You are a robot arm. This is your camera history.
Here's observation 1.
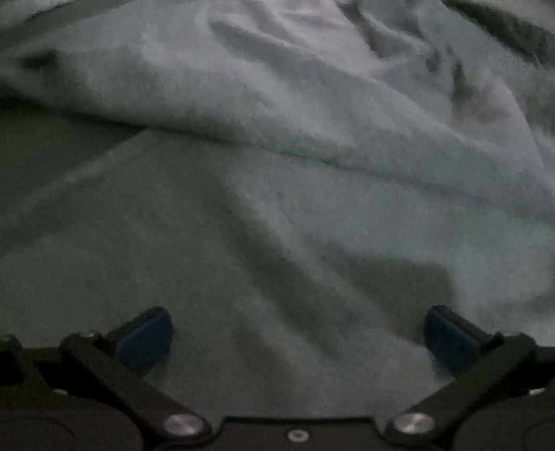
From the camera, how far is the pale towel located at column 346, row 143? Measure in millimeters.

206 millimetres

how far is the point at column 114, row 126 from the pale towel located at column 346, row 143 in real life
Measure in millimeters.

160 millimetres

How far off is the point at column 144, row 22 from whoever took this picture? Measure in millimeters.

331 millimetres

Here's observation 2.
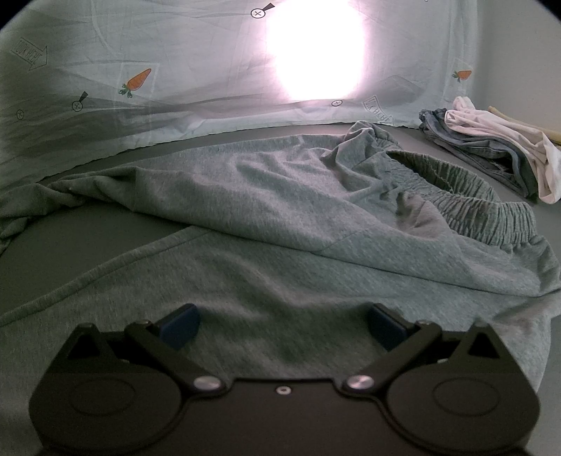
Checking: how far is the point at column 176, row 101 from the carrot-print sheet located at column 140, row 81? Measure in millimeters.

92 millimetres

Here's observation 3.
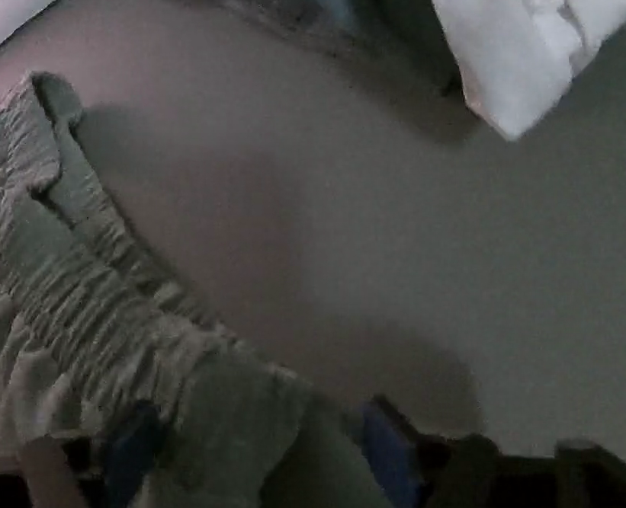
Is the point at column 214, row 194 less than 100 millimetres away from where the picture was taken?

No

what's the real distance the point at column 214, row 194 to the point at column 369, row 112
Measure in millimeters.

76 millimetres

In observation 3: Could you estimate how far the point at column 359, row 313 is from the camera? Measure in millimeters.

185 millimetres

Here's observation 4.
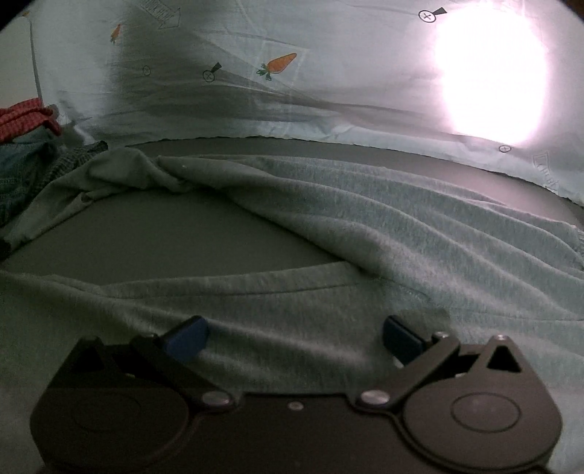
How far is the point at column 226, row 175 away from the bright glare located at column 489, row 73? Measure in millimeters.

456 millimetres

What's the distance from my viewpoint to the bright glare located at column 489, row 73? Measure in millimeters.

282 millimetres

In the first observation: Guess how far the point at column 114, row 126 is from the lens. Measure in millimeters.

249 millimetres

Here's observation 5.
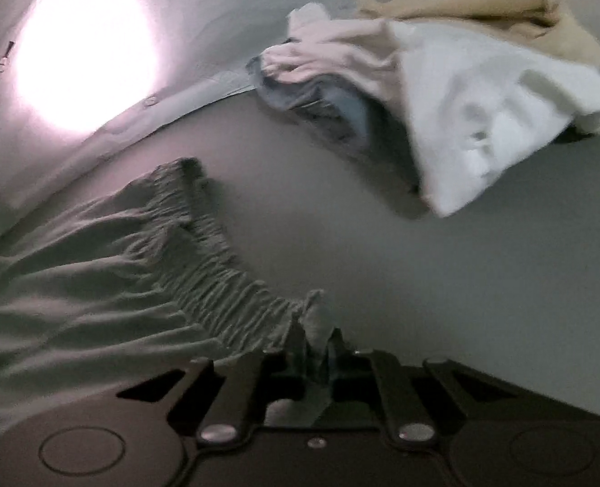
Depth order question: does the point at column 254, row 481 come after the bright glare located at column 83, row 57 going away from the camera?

No

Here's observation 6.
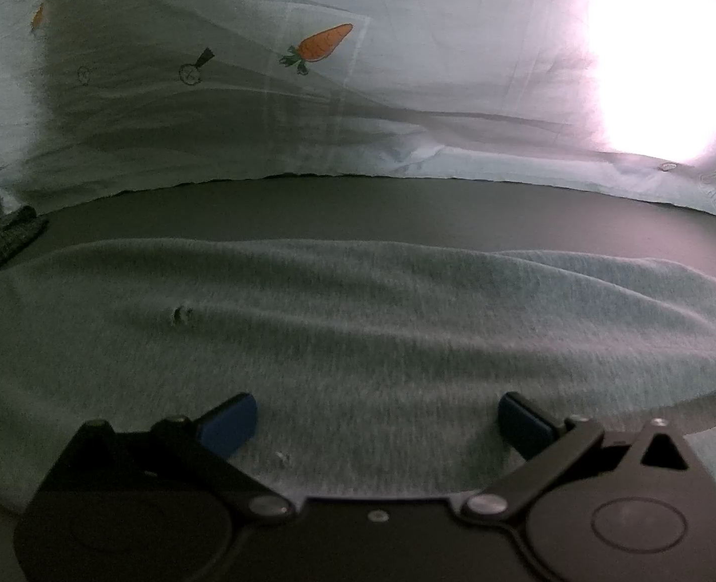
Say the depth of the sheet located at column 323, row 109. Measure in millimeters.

362 millimetres

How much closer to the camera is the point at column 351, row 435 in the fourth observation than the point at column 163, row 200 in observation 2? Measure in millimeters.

194 millimetres

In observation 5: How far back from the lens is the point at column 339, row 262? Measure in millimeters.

205 millimetres

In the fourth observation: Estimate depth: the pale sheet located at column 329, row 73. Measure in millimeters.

371 millimetres

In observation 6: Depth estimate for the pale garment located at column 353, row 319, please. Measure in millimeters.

211 millimetres

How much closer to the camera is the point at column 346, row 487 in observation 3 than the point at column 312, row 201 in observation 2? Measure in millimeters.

86 millimetres

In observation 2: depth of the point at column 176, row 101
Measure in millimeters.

426 millimetres

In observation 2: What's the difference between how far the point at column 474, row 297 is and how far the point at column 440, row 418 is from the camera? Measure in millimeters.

118 millimetres

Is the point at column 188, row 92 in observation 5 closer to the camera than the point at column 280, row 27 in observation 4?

No

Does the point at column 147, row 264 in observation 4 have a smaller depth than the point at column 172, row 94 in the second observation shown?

Yes

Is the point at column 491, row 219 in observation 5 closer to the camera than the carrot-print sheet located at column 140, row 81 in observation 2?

Yes

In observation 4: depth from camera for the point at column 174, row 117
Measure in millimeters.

489 millimetres

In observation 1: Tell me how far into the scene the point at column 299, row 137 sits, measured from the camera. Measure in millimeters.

212 millimetres

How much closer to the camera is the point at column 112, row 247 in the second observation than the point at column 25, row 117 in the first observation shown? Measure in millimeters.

58 millimetres

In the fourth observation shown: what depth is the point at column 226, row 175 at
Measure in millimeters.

297 millimetres

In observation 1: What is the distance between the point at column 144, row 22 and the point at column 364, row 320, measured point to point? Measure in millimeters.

340 millimetres

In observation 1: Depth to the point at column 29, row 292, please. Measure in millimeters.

183 millimetres

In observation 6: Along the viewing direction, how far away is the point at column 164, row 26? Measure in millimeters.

307 millimetres

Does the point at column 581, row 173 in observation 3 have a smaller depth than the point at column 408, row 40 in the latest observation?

Yes

